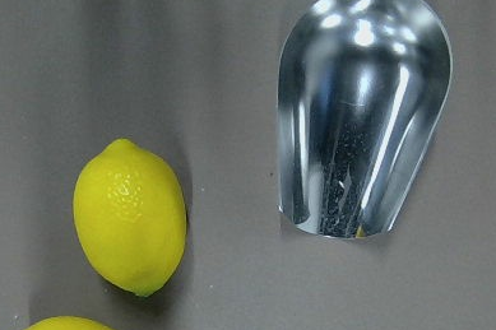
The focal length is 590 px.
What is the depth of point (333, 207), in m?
0.372
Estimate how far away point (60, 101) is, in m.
0.386
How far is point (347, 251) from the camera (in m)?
0.389
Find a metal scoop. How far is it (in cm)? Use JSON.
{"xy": [365, 69], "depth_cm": 33.8}
